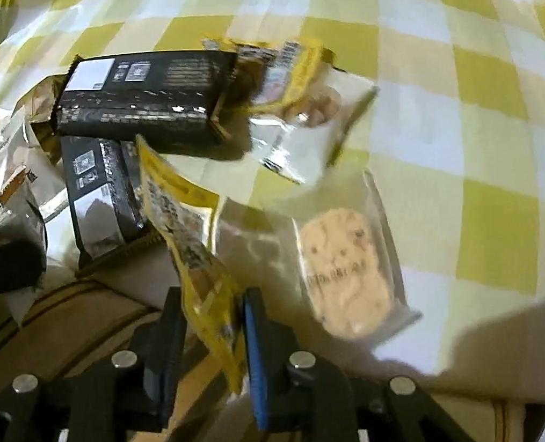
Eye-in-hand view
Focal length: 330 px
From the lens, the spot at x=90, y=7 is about 11 inches away.
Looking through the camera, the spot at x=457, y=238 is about 6 inches away.
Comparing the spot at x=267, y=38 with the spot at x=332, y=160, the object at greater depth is the spot at x=267, y=38.
